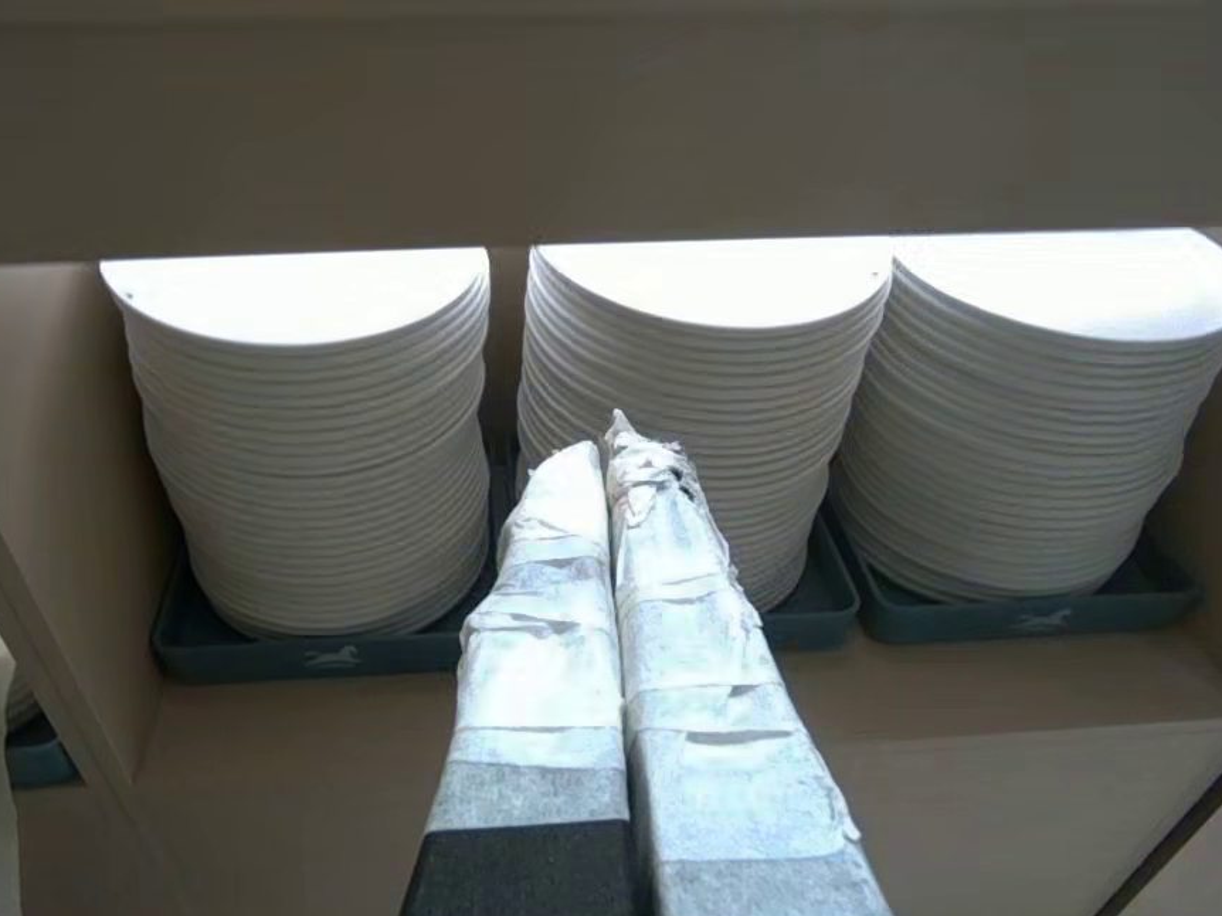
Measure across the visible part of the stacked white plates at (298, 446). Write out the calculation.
Physical span ≈ 22.0 cm
Edges: (151, 451), (481, 440)
Apparent span = √((481 - 151)² + (451 - 440)²) = 330 px
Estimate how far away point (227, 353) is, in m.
0.512
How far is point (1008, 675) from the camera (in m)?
0.669
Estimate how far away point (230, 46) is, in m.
0.307
